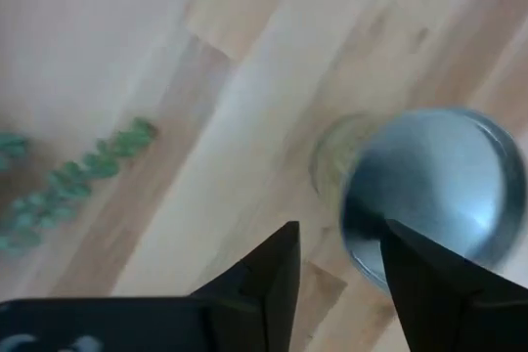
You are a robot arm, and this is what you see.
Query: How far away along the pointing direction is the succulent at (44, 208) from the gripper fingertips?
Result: 5.5 centimetres
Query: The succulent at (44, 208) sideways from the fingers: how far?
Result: 15.3 centimetres left
